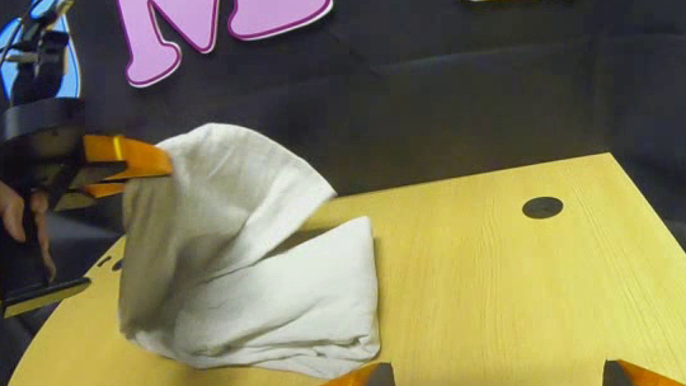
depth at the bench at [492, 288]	15.7 inches
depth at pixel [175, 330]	18.5 inches
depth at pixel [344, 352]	15.1 inches
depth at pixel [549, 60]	18.5 inches
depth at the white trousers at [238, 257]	21.1 inches
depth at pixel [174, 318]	19.1 inches
